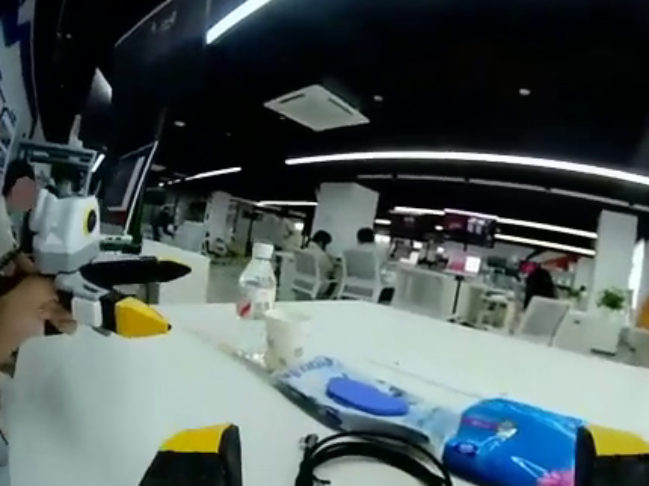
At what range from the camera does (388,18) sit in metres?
1.958

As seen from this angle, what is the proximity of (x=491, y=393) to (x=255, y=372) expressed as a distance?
15.10 inches

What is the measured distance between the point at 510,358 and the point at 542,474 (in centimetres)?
57.9

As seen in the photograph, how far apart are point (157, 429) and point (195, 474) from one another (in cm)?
24.7

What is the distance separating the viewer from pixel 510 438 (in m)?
0.213

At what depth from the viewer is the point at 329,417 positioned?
0.319 m

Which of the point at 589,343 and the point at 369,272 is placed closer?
the point at 589,343

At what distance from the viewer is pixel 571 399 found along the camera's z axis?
15.42 inches

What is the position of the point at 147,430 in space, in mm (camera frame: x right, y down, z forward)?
(-187, 168, 238)

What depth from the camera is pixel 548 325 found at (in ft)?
5.177

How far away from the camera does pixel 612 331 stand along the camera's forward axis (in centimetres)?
191.6

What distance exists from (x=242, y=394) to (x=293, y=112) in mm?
3563

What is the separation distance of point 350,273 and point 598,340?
261.1 centimetres

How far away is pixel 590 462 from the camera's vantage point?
1.93 inches

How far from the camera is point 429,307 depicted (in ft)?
9.748

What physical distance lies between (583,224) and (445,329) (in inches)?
165.07

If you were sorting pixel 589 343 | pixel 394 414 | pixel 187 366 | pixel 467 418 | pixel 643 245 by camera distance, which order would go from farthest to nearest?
pixel 643 245 → pixel 589 343 → pixel 187 366 → pixel 394 414 → pixel 467 418

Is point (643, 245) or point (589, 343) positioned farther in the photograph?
point (643, 245)

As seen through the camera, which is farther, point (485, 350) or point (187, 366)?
point (485, 350)

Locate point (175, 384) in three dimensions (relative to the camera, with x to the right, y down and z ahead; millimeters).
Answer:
(-202, 168, 352)

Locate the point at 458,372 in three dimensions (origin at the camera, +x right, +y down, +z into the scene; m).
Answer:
(0.253, 0.249, 0.540)

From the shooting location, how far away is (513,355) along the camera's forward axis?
69.5 centimetres

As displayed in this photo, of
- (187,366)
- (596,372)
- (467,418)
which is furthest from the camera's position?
(596,372)
